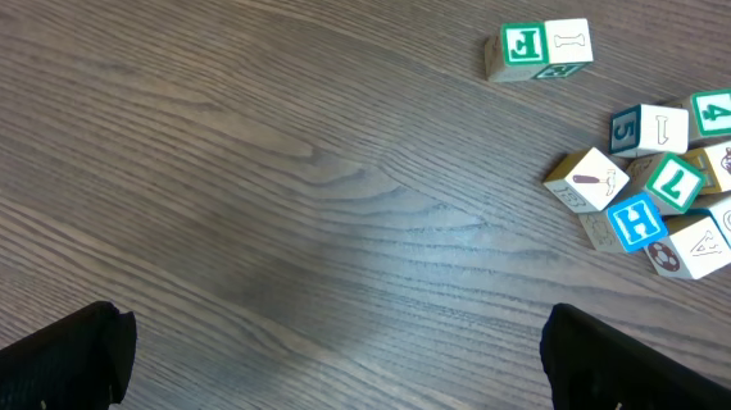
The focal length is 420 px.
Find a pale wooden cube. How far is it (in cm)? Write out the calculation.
Pixel: (586, 180)
Edge pixels: (565, 203), (607, 158)
Span in the image = sqrt((607 - 565)**2 + (203 - 158)**2) = 62 px
Actual span ~ 3.8 cm
Depth = focal length * actual span / span in the image = 420 * 3.8 / 62 = 25.7 cm
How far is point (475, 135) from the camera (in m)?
0.300
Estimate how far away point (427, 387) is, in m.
0.278
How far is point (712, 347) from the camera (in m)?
0.279
